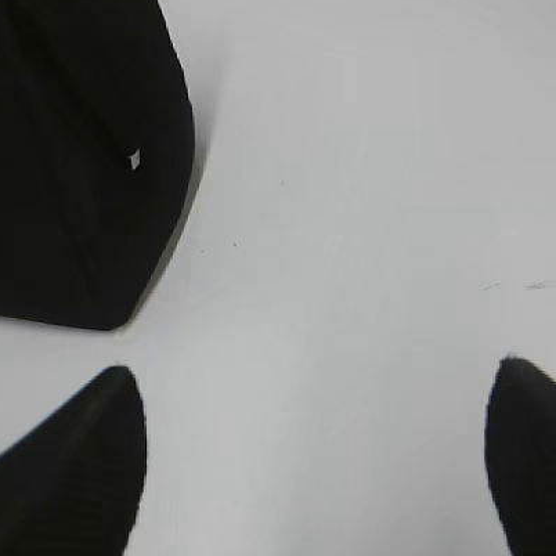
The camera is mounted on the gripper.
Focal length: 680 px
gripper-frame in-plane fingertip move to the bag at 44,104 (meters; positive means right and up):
(-0.110, 0.021)
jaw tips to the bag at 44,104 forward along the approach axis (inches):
7.4
